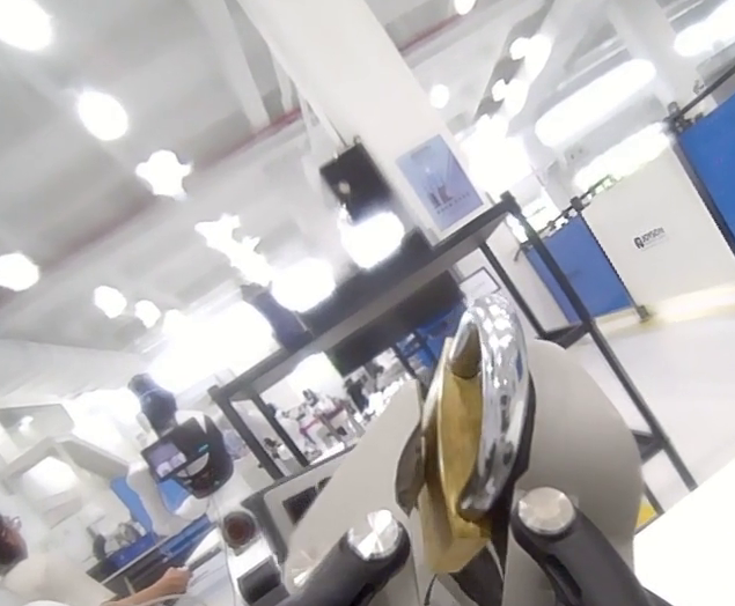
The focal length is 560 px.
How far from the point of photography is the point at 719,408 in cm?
217.4

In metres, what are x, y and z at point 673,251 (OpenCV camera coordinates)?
(2.118, -0.402, 3.657)

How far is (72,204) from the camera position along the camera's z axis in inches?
223.39

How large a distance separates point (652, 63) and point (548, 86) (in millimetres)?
1099

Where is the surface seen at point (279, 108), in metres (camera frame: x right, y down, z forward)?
(-0.792, -1.830, 5.816)

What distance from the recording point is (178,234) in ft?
21.23

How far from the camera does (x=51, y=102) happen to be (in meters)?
4.68

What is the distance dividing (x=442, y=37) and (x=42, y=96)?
3.40 metres

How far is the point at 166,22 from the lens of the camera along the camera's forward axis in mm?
4502

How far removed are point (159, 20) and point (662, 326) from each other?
4.23 m

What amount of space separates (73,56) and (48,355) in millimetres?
3568

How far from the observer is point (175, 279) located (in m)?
6.59

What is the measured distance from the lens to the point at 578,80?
241.43 inches

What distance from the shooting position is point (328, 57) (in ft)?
11.86

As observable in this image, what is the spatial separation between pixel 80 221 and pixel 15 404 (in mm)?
2082

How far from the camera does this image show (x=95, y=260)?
20.589ft

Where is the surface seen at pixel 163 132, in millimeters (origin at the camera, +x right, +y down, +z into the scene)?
(-1700, -1442, 5400)

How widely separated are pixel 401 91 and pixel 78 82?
246.4 centimetres
